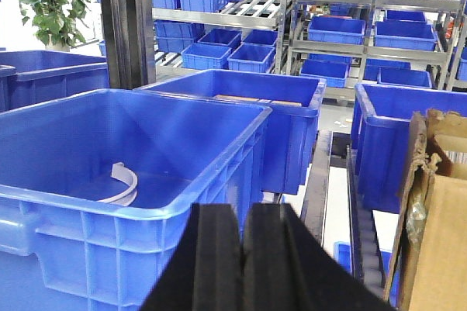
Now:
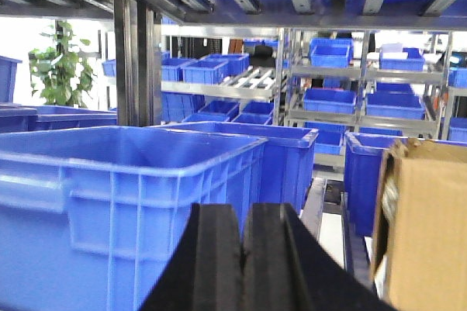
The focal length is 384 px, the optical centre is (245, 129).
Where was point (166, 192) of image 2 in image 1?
[150, 235]
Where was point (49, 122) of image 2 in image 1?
[31, 80]
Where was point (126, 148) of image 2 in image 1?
[117, 114]
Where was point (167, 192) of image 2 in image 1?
[152, 235]
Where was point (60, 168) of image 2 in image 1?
[20, 202]
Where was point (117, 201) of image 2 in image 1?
[92, 243]
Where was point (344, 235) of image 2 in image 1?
[351, 203]
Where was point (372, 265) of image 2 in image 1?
[388, 281]
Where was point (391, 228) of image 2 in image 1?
[414, 251]
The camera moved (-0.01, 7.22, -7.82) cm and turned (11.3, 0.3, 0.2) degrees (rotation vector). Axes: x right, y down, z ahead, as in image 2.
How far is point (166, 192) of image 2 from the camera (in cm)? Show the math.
In image 1: (150, 235)
Lens distortion: small
Without the rotation = (150, 235) rotated by (-11.3, -0.3, -0.2) degrees = (141, 323)
Disparity in y = 323 - 192 = 131 px
Pixels from centre = 323 - 129 = 194 px
Depth = (focal length * move down - pixels from centre * move ahead) / disparity = (384 * 7.22 - 194 * (-7.82)) / 131 = (2772.48 - (-1517.08)) / 131 = 4289.56 / 131 = 32.7 cm
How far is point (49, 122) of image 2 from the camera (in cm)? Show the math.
In image 1: (31, 80)
Lens distortion: small
Without the rotation = (31, 80) rotated by (-11.3, -0.3, -0.2) degrees = (29, 157)
Disparity in y = 157 - 122 = 35 px
Pixels from centre = 157 - 129 = 28 px
Depth = (focal length * move down - pixels from centre * move ahead) / disparity = (384 * 7.22 - 28 * (-7.82)) / 35 = (2772.48 - (-218.96)) / 35 = 2991.44 / 35 = 85.5 cm
